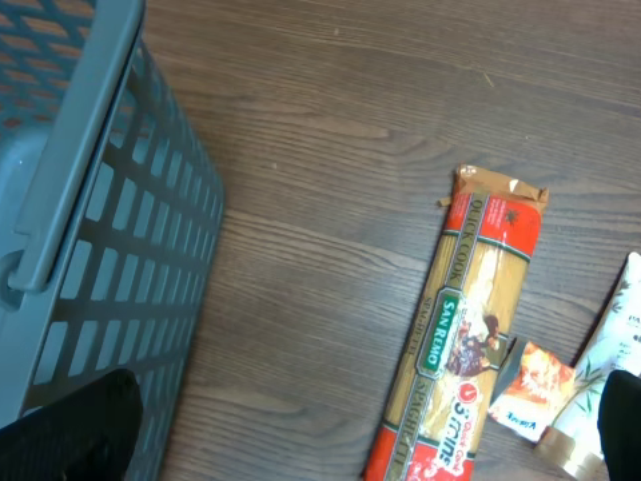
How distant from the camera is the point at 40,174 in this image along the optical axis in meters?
0.172

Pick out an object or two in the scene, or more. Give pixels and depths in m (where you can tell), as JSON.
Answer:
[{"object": "spaghetti pack", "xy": [470, 333], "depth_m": 0.366}, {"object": "grey mesh basket", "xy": [55, 201]}]

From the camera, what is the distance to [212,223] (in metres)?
0.414

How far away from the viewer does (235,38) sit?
48.6 centimetres

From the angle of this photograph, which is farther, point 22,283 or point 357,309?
point 357,309

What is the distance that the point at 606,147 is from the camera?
16.47 inches

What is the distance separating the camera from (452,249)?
1.291 feet

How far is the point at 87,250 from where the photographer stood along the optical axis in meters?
0.217

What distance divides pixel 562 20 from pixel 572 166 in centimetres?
16.9

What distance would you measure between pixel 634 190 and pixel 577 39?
0.177 metres

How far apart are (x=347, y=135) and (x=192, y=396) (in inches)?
11.72

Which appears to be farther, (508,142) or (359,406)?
(508,142)

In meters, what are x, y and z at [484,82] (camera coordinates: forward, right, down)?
(0.446, 0.174, -0.169)

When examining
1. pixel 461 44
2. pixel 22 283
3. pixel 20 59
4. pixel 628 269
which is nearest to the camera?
pixel 22 283

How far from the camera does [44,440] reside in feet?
0.221

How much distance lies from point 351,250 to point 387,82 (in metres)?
0.185

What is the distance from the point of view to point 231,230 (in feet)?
1.464

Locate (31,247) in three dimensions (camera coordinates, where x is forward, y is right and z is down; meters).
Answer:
(0.170, -0.106, 0.003)
